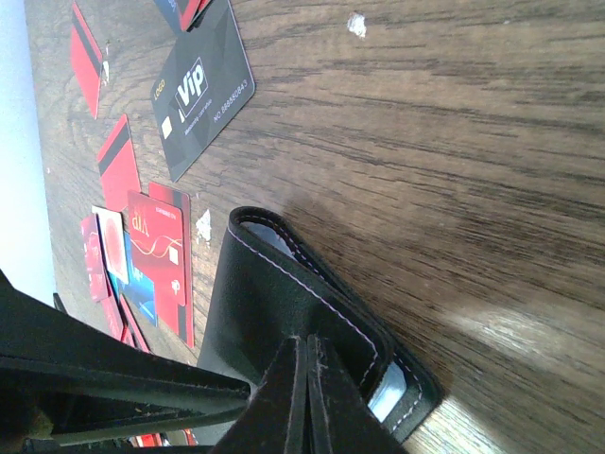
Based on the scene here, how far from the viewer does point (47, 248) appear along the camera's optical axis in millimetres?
617

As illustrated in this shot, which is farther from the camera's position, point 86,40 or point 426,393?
point 86,40

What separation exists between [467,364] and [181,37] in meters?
0.170

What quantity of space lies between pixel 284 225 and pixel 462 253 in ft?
0.197

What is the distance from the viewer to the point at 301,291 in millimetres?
97

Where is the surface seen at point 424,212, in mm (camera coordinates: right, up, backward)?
(29, 3, -87)

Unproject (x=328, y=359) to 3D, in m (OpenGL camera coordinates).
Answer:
(0.006, -0.028, -0.078)

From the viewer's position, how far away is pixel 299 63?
112 mm

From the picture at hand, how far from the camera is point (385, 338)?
0.274 ft

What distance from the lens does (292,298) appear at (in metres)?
0.100

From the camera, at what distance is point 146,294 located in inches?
9.71

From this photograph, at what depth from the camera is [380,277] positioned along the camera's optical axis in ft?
0.326

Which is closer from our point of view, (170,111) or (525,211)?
(525,211)

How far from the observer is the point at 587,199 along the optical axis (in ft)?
0.207

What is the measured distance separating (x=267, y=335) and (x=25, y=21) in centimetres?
59.0

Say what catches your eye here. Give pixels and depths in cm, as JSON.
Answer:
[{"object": "card holder", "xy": [274, 304], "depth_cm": 10.6}, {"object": "thin dark grey VIP card", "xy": [203, 90], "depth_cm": 15.6}]

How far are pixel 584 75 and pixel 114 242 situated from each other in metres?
0.302

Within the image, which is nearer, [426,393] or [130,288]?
[426,393]
